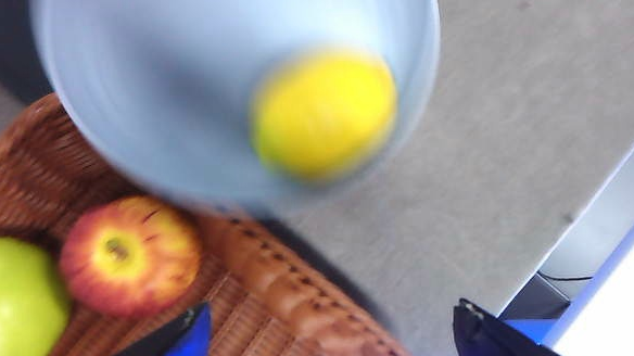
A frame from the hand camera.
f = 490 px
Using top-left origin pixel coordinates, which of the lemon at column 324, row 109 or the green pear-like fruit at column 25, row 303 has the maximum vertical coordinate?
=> the green pear-like fruit
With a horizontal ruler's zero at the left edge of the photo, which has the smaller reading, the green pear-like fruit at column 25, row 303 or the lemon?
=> the green pear-like fruit
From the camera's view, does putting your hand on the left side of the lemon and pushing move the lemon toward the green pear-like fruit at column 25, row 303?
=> no
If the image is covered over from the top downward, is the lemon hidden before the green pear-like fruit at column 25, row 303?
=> yes
